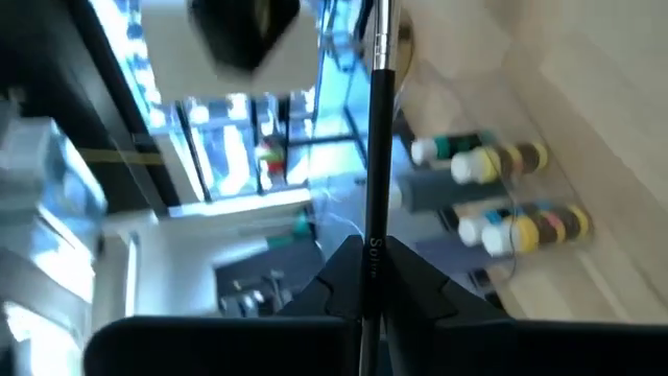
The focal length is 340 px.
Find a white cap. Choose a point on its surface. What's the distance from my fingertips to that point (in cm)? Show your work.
Where the fingertips would meet: pixel (368, 250), depth ≈ 11.0 cm
White cap: pixel (423, 146), depth ≈ 40.4 cm
Forward = object depth - fingertip depth = 40.4 - 11.0 = 29.4 cm
Right of the fingertips ≈ 9.3 cm
Down from the fingertips ≈ -7.2 cm
Distance = √(forward² + right² + down²) = √(29.4² + 9.3² + (-7.2)²) = 31.7 cm
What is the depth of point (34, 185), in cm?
268.2
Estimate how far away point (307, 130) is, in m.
4.181
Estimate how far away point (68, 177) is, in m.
3.149
